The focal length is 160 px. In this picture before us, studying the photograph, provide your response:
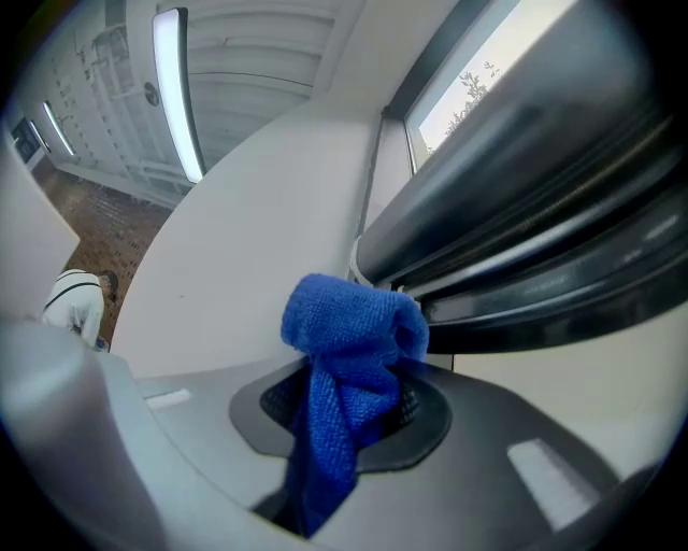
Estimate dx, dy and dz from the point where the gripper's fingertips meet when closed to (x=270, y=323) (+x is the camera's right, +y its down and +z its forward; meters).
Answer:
(-0.077, 0.006, 0.066)

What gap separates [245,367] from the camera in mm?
143

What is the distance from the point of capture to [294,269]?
0.21 m

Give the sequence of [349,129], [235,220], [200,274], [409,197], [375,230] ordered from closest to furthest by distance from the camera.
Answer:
[409,197], [375,230], [200,274], [235,220], [349,129]

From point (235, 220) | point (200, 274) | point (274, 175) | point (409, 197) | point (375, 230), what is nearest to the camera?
point (409, 197)

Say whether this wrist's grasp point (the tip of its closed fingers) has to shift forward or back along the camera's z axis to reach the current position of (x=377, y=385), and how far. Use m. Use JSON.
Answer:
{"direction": "back", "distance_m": 0.033}

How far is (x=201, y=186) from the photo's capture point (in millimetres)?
192

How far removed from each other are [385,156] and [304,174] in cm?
20.2

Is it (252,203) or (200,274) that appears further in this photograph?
(252,203)

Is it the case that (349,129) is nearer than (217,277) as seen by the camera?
No

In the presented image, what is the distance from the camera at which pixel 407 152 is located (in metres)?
0.39

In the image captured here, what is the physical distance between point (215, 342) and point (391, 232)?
20.6 cm

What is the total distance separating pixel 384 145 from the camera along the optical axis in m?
0.35

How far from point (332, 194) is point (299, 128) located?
0.827 feet

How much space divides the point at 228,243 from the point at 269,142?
25.7cm

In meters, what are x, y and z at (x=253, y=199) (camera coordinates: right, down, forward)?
(-0.140, -0.112, 0.219)

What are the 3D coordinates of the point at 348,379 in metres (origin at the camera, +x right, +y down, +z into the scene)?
(0.003, 0.055, 0.074)

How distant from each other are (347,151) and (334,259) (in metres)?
0.32

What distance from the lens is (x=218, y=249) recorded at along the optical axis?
17.8 centimetres

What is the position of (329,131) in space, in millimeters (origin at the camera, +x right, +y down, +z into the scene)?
(-40, -391, 368)

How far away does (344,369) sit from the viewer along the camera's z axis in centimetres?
7.4

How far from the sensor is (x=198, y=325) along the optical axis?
14.1cm

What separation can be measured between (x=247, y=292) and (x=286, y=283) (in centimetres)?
4.8

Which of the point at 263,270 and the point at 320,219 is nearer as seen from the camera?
the point at 263,270

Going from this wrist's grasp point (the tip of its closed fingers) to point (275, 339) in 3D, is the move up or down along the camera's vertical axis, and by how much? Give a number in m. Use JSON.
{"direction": "down", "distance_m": 0.023}

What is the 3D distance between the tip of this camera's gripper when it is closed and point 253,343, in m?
0.11

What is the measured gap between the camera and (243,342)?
0.15 m
